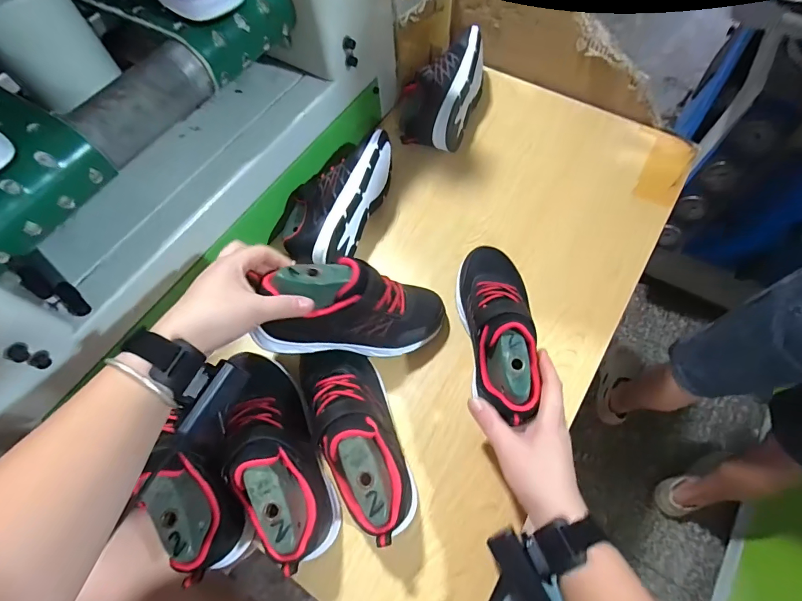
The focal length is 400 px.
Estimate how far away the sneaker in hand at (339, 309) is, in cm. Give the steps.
Opposite edges: (254, 330), (440, 330)
Real span ~ 20.5 cm
Span in pixels = 440 - 254 = 186 px
Depth = focal length * real span / span in pixels = 400 * 20.5 / 186 = 44.1 cm
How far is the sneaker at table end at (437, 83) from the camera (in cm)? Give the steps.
Opposite edges: (471, 24), (445, 152)
Real span ~ 20.9 cm
Span in pixels = sqrt((471 - 445)**2 + (152 - 24)**2) = 131 px
Depth = focal length * real span / span in pixels = 400 * 20.9 / 131 = 63.8 cm
